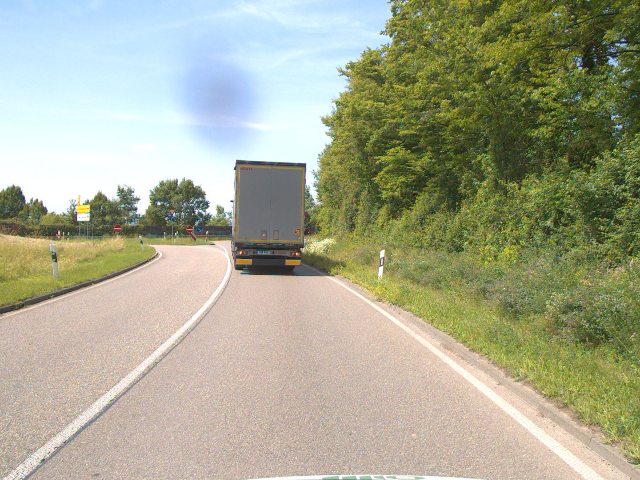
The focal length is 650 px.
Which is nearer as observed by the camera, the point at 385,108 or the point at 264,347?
the point at 264,347

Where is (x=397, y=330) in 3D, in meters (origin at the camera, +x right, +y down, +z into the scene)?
(1.27, 1.41, 10.54)

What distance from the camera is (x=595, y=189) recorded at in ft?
38.9

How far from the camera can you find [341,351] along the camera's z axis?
8.68 metres

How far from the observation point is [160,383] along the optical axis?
6.63 m

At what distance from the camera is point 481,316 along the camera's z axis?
1172cm

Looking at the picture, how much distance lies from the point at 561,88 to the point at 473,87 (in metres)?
2.49

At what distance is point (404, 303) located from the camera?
1351 cm

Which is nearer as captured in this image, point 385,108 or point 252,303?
point 252,303

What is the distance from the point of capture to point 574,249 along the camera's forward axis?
43.5 feet

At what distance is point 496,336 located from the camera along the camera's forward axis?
27.7 feet

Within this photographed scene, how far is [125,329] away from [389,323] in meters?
4.47

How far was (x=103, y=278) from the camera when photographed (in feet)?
66.9

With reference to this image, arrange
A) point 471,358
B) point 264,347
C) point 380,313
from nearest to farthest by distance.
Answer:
point 471,358
point 264,347
point 380,313

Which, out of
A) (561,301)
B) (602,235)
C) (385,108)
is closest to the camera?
(561,301)

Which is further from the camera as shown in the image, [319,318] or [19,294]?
[19,294]

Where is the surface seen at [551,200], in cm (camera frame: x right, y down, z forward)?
(532, -87, 1473)

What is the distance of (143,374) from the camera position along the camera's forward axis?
706 centimetres

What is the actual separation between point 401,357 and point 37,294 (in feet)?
32.3

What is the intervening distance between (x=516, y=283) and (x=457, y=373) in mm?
5895

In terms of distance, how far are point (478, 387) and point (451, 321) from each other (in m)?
3.86

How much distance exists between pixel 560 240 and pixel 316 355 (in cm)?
781

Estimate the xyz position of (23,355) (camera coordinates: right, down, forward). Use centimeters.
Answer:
(-372, 138, 821)
